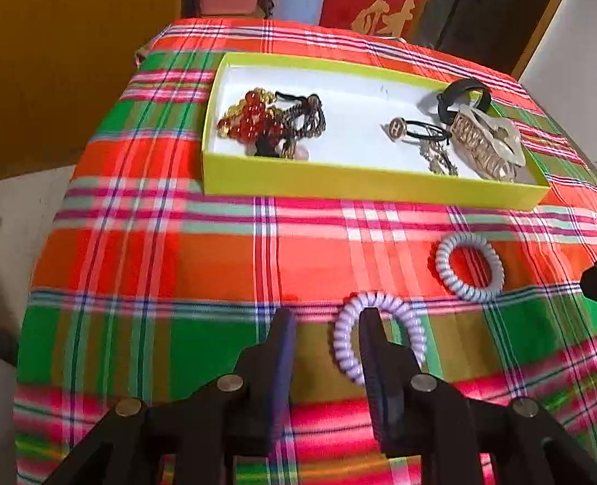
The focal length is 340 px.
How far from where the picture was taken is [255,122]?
9.28 inches

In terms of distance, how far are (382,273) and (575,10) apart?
2.14 metres

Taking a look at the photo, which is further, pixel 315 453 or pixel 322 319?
pixel 322 319

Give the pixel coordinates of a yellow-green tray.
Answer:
(372,180)

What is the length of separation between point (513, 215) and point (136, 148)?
1.019 ft

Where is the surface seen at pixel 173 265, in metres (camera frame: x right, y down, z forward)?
(-0.069, 0.013, 0.178)

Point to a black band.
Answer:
(460, 90)

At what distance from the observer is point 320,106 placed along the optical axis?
268 millimetres

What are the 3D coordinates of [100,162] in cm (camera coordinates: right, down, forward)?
(-14.4, -5.5, 21.1)

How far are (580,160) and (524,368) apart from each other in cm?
37.8

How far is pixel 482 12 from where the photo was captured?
57.11 inches

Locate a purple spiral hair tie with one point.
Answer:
(344, 337)

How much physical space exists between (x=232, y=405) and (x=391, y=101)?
0.32 metres

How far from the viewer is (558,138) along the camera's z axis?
37.7cm

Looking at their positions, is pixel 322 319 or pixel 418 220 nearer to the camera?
pixel 322 319

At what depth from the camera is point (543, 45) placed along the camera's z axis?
1.37 meters

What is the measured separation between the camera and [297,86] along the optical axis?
0.30m

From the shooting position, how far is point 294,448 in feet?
0.44

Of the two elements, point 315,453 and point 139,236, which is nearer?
point 315,453

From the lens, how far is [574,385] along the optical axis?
16.3cm

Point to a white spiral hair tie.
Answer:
[469, 268]
